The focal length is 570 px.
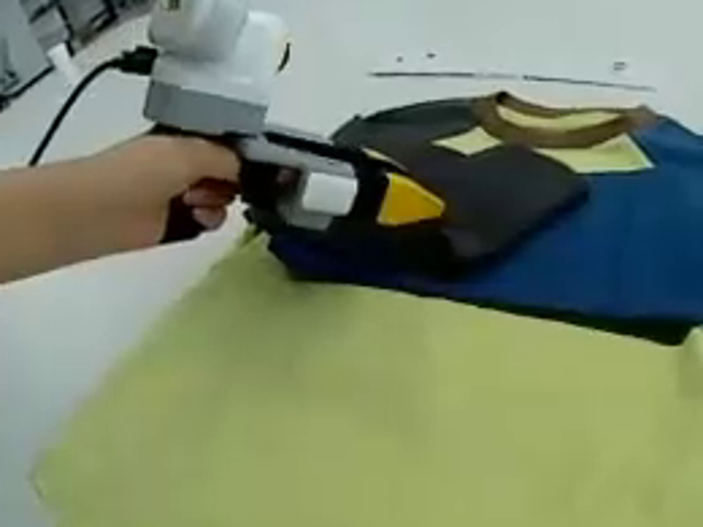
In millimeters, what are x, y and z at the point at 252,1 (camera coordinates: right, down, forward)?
(-239, -577, 1161)

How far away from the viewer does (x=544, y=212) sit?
31.8 centimetres

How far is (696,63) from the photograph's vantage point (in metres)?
0.413

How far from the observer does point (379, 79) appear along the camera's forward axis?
0.561 m

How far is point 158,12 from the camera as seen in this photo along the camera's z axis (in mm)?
246

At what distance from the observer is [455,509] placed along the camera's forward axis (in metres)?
0.211

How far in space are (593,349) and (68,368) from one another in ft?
1.153

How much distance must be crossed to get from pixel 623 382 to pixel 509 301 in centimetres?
7.4

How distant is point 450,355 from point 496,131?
20.6cm

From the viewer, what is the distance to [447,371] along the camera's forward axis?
26.4 centimetres

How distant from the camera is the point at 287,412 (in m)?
0.279

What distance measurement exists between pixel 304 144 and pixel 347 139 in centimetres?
14.8

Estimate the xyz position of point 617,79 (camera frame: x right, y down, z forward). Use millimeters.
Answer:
(217, -160, 425)

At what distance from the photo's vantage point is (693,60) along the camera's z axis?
1.369ft

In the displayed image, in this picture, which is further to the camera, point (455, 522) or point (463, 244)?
point (463, 244)

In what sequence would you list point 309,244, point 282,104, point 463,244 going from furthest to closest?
point 282,104
point 309,244
point 463,244

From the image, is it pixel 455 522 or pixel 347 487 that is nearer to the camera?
pixel 455 522

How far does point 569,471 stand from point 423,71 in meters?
0.436

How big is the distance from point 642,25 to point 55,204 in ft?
1.805

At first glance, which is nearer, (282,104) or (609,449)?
(609,449)

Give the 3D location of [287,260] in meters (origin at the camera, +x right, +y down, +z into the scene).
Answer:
(-0.041, -0.002, 0.362)

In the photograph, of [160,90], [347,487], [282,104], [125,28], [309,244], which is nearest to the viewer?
[347,487]

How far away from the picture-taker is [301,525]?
23.0 centimetres
